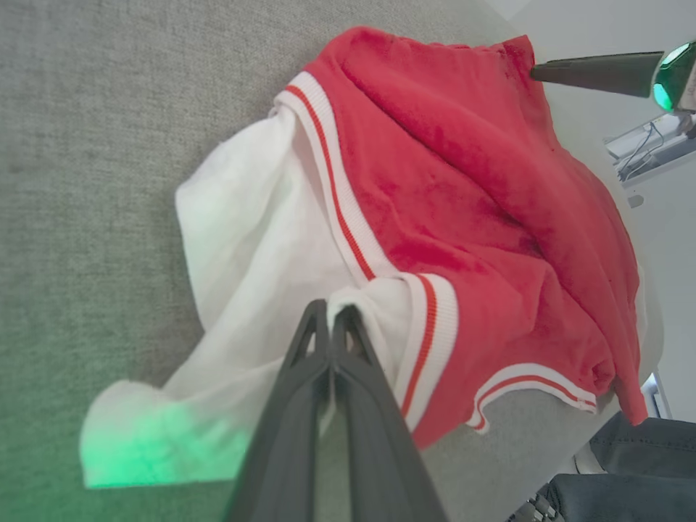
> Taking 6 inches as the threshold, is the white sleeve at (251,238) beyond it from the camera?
no
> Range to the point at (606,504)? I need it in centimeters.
54.5
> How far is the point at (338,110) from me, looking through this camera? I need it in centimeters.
14.4
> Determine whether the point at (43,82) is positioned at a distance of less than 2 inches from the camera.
no
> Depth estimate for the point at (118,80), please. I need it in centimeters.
9.7
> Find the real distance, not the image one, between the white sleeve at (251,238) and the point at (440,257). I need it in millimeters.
84
